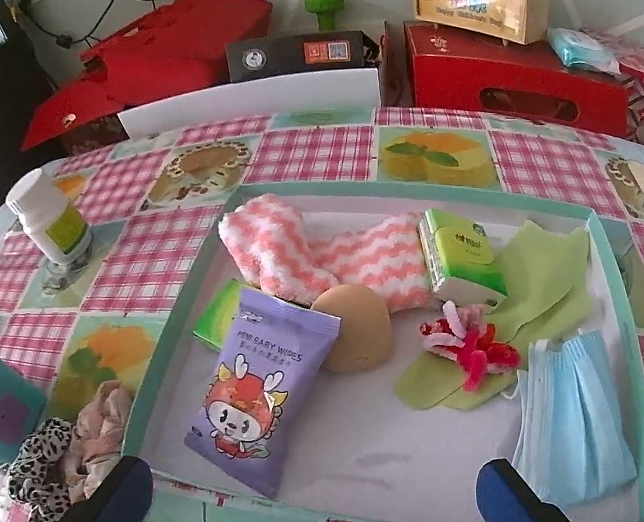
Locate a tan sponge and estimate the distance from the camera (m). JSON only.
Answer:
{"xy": [358, 327], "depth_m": 0.208}

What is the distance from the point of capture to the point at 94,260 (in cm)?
35.1

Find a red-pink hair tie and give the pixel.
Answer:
[469,349]

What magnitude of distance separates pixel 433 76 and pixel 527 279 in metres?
0.357

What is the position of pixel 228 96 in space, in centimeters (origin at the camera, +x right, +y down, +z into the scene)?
(-12.7, -23.8, 50.7)

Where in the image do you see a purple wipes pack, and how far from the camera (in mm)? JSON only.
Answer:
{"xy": [257, 387], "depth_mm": 189}

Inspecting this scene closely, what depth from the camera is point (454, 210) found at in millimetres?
290

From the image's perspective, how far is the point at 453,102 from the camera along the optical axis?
1.589 feet

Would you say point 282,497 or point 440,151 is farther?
point 440,151

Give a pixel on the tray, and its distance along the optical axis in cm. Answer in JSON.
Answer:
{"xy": [152, 381], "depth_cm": 21.3}

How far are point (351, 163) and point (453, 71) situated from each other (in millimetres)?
245

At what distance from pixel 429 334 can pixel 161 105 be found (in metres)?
0.522

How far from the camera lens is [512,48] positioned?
486 millimetres

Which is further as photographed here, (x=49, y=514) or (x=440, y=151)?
(x=440, y=151)

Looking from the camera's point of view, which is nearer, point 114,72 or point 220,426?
point 220,426

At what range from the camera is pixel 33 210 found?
0.300 meters

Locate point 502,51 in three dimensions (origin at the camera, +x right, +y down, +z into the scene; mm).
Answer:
(262, -327, 476)

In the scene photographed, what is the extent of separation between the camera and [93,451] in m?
0.187

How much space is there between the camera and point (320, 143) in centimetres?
39.9

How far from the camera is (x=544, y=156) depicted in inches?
13.66

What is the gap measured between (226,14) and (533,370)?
26.93 inches
